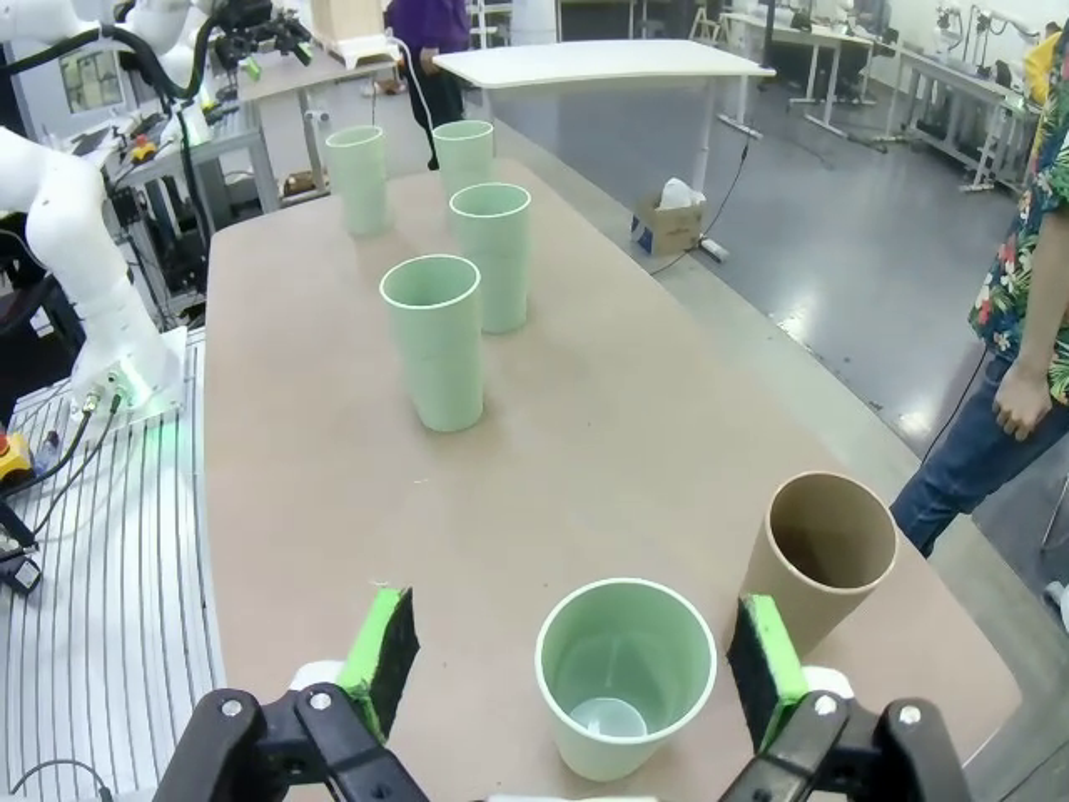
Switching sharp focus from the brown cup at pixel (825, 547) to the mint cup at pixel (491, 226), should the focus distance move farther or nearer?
farther
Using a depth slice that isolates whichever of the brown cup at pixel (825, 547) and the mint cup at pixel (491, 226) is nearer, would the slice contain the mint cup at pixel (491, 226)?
no
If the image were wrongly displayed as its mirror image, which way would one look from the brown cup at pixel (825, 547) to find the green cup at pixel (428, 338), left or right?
right
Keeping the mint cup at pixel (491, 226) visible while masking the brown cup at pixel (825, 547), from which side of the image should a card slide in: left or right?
right
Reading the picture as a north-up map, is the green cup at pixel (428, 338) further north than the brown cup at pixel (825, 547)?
yes
